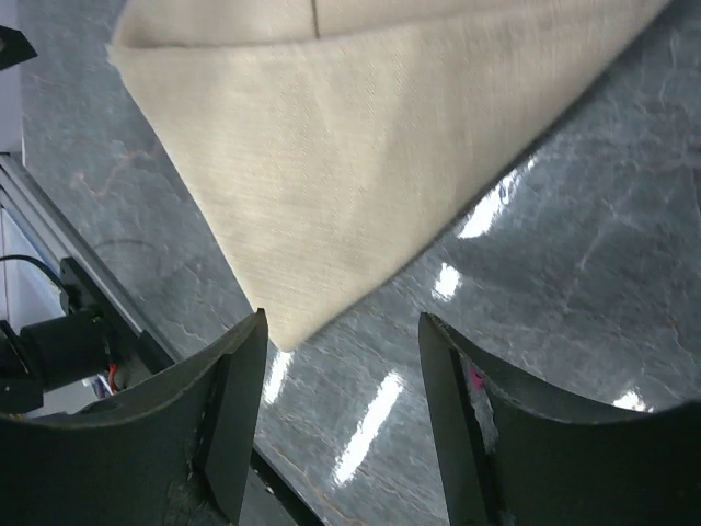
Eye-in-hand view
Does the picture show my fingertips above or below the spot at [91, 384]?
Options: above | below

above

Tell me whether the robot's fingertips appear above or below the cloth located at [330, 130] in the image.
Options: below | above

below

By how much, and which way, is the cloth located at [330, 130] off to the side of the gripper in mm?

Left: 6 millimeters.

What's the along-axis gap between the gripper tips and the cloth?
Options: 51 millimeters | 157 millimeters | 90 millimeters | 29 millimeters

90 millimeters

